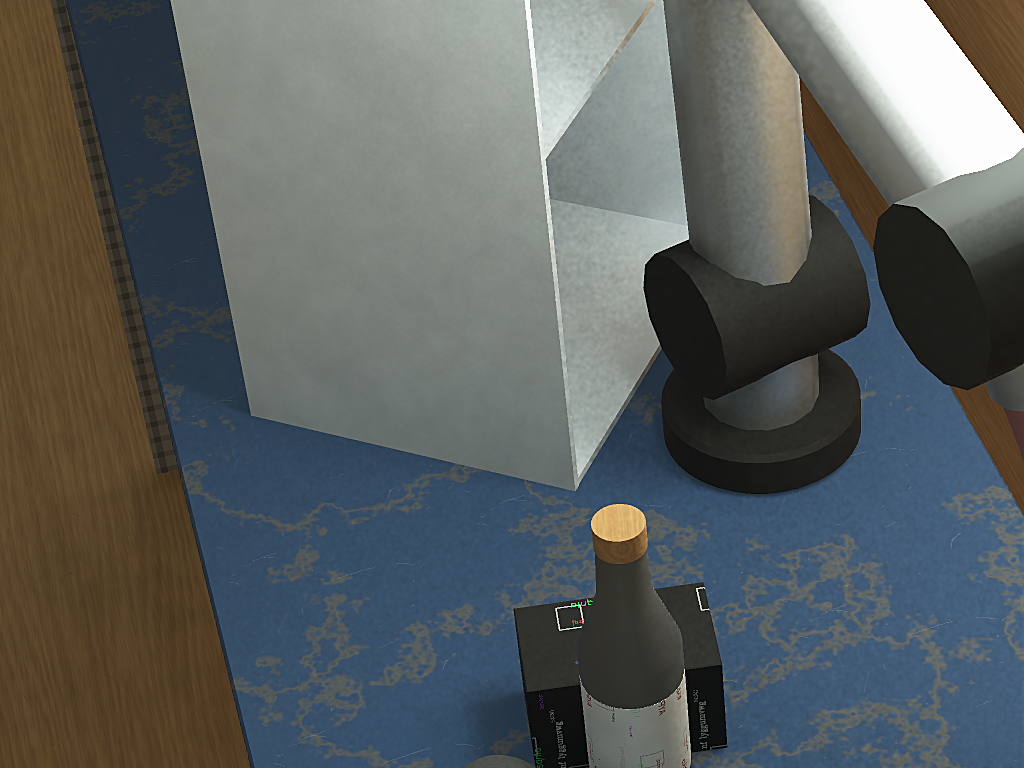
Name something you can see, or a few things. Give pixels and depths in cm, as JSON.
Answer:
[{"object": "bottle", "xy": [630, 655], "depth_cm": 165.7}]

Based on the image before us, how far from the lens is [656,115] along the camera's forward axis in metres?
2.14

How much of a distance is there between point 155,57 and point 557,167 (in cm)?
41.3

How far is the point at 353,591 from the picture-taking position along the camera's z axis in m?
1.94

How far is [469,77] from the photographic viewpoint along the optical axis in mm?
1797

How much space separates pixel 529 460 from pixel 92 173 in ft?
4.30

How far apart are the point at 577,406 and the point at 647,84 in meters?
0.25

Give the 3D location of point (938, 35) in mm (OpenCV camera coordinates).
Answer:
(227, -186, 1586)

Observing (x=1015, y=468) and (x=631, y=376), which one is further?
(x=1015, y=468)

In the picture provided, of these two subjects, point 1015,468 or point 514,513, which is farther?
point 1015,468

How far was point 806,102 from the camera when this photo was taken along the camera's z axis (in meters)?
3.10

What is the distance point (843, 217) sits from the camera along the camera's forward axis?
86.36 inches

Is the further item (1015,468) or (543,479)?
(1015,468)

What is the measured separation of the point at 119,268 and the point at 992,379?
1.87 meters

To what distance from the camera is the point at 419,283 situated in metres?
1.93

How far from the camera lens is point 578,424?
2034 mm

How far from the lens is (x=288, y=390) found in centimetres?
204.8

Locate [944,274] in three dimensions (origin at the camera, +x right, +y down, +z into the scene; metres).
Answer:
(0.216, -0.055, 1.486)
